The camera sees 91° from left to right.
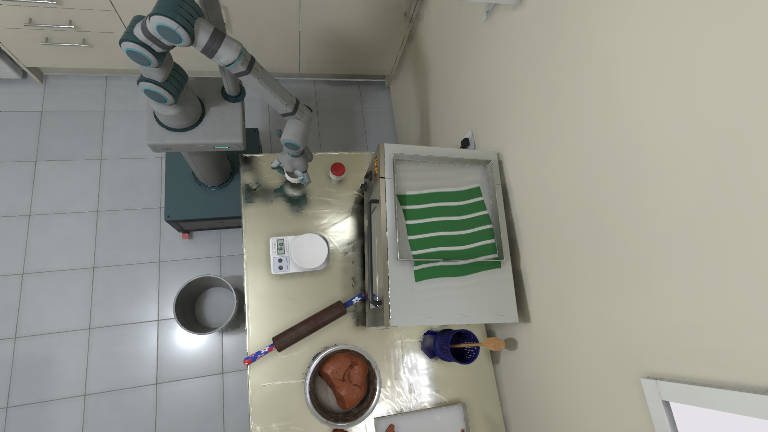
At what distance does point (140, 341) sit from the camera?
6.307 ft

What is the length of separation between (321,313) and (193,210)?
3.143 ft

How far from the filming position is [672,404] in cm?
78.8

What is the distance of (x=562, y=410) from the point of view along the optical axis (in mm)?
1133

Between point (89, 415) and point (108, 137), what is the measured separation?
1470mm

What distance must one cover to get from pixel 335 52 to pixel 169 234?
1.423m

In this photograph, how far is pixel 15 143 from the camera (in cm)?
206.1

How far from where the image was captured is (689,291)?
74.4 centimetres

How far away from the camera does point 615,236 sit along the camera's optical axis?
2.968 ft

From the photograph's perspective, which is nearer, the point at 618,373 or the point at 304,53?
the point at 618,373

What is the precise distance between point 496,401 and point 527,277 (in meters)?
0.562

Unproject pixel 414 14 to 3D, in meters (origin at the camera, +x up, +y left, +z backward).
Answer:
(1.101, -0.167, -2.053)

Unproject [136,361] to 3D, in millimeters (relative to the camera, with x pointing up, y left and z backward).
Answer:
(-733, 1248, -1894)

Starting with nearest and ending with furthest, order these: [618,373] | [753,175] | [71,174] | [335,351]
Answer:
[753,175]
[618,373]
[335,351]
[71,174]

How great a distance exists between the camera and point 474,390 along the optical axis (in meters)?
1.463

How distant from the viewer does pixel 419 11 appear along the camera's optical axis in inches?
80.10

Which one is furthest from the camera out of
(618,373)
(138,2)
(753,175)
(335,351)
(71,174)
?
(71,174)

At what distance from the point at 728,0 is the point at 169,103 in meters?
1.414

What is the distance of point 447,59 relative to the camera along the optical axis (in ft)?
5.702

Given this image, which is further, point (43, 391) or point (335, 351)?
point (43, 391)

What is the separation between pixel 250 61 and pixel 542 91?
0.846m

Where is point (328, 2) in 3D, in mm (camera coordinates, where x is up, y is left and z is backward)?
(1080, 281, -1901)

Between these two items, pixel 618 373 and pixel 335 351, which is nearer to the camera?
pixel 618 373
